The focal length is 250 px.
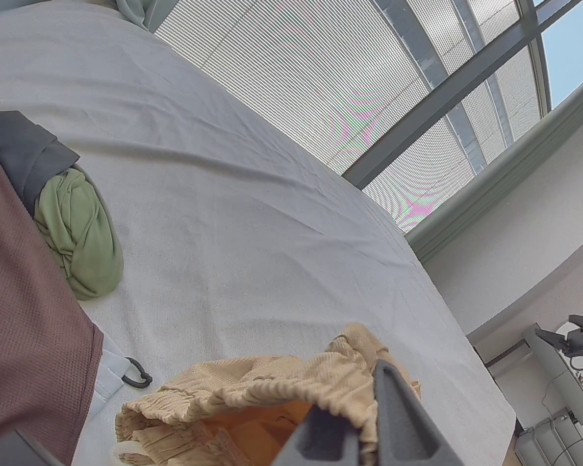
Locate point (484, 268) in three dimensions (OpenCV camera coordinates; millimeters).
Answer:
(1521, 301, 1632)

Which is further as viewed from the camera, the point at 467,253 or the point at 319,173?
the point at 467,253

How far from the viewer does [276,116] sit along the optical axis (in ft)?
3.98

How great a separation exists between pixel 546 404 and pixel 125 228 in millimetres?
3044

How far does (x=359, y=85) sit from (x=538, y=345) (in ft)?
7.83

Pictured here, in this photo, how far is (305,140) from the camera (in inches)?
52.61

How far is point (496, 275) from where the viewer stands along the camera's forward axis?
5.045 ft

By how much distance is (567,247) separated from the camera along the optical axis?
114.9 centimetres

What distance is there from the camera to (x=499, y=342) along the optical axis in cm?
171.2

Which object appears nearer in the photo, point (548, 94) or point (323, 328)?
point (323, 328)

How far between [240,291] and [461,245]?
2.11m

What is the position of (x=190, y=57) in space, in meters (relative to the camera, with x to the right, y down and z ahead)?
(-0.457, -0.715, 0.936)

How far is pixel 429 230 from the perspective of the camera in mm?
1748

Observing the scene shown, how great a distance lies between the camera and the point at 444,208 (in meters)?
1.67

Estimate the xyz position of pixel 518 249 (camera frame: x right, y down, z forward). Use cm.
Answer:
(173.1, 13.6, 145.8)

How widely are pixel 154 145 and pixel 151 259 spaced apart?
22.9 centimetres

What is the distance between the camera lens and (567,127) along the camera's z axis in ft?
3.90

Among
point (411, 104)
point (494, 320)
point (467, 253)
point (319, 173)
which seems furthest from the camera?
point (467, 253)

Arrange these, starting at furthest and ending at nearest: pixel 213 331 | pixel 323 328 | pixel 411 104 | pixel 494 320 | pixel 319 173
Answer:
1. pixel 494 320
2. pixel 411 104
3. pixel 319 173
4. pixel 323 328
5. pixel 213 331

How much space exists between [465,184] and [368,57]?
1.25 meters

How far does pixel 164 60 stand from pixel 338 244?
2.654 feet

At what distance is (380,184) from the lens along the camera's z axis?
1538 millimetres

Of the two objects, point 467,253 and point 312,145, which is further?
point 467,253
